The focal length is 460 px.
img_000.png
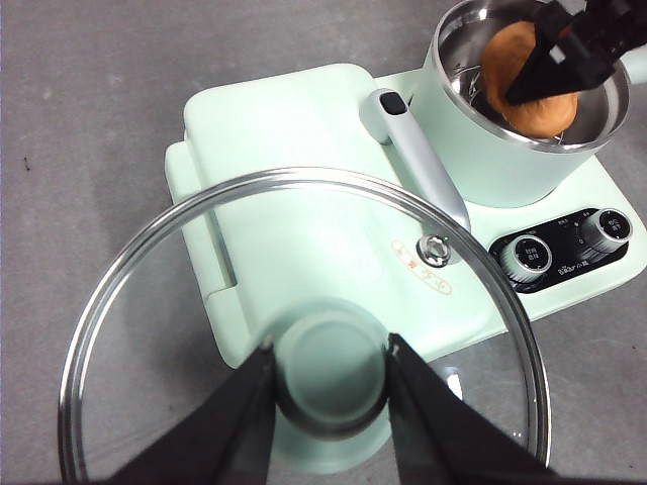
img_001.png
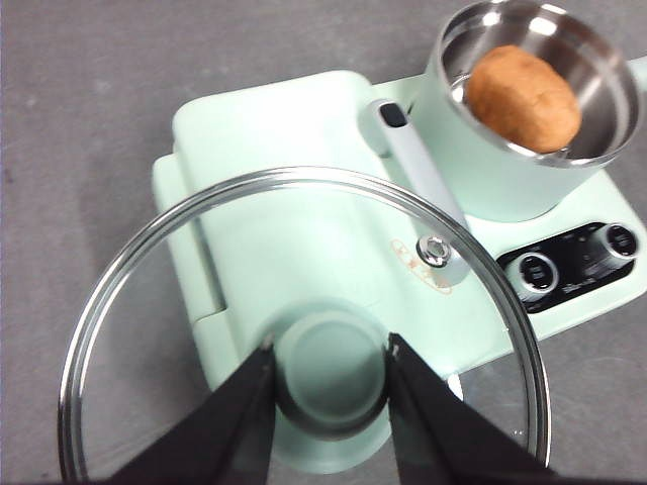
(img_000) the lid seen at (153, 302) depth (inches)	14.9
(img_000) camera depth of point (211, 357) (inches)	14.4
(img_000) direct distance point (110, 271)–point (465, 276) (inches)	9.4
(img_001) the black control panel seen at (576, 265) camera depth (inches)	14.4
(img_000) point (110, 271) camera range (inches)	6.0
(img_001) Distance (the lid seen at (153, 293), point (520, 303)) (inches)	11.6
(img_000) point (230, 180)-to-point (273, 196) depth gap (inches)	6.5
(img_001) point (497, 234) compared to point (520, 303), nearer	point (520, 303)
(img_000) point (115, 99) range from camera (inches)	18.2
